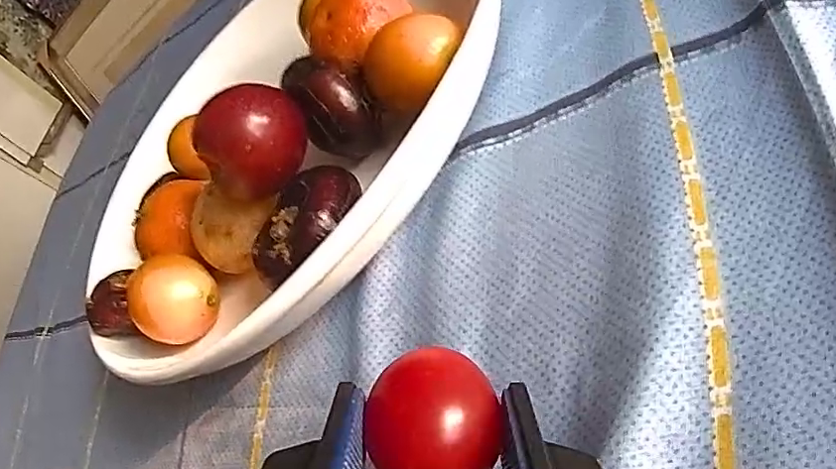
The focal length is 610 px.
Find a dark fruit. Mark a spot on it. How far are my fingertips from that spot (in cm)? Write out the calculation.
Where the fingertips would meet: at (440, 416), depth ≈ 12.9 cm
Dark fruit: at (317, 195), depth ≈ 19.4 cm
Ahead = object depth - fingertip depth = 19.4 - 12.9 = 6.5 cm
Right of the fingertips ≈ -3.9 cm
Down from the fingertips ≈ -5.3 cm
Distance = sqrt(ahead^2 + right^2 + down^2) = sqrt(6.5^2 + (-3.9)^2 + (-5.3)^2) = 9.2 cm
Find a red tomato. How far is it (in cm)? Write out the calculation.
Position in the image: (432, 414)
Edge pixels: (372, 460), (492, 389)
Apparent size = sqrt((492 - 372)^2 + (460 - 389)^2) = 139 px
Physical size ≈ 2.8 cm
Depth = focal length * physical size / apparent size = 610 * 2.8 / 139 = 12.3 cm
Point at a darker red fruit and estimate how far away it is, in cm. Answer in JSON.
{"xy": [250, 133], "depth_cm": 19.2}
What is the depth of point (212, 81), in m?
0.351
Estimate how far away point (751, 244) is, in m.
0.133
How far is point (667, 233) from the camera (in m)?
0.147
